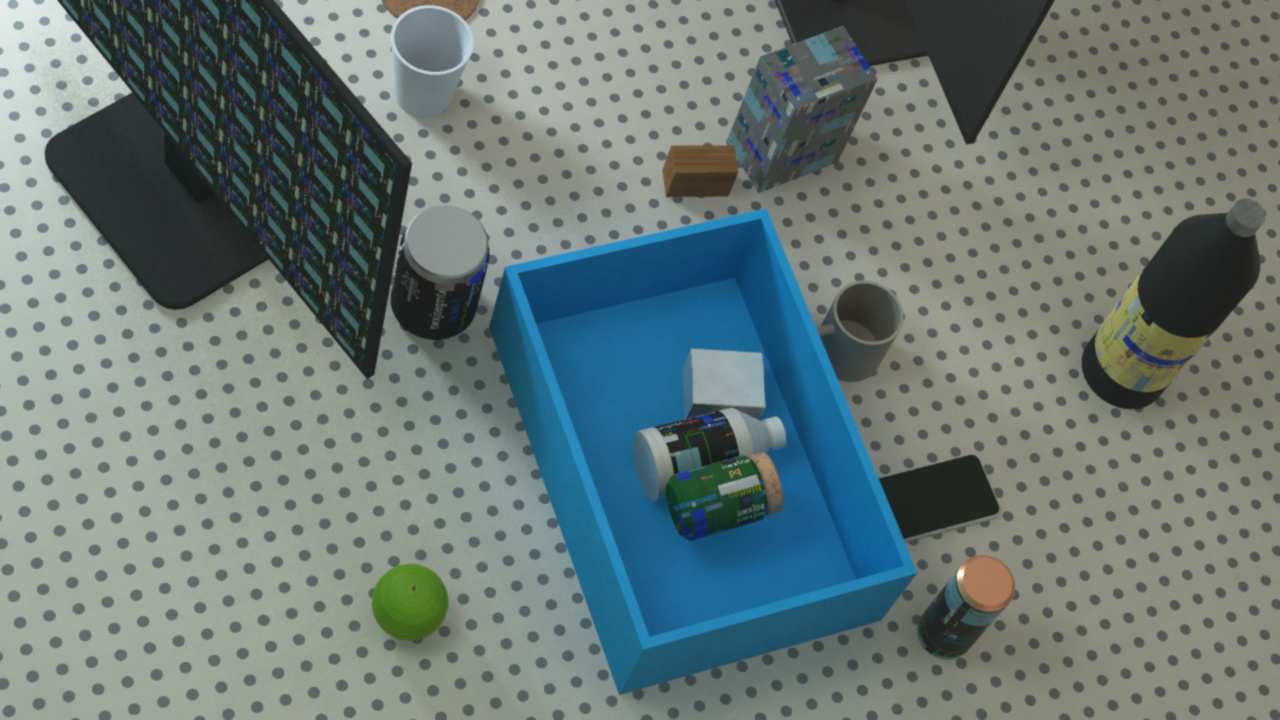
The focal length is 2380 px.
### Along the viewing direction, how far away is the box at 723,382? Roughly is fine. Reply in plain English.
7 feet from the camera.

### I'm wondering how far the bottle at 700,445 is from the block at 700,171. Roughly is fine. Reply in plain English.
Around 1 foot, point to point.

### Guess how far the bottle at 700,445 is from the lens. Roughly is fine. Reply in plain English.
Roughly 7 feet from the viewpoint.

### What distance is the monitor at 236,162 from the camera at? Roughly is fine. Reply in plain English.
About 7 feet.

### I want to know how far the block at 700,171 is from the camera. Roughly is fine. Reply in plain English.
The block at 700,171 sits about 8 feet away.

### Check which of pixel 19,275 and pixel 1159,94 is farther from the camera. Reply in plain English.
pixel 1159,94

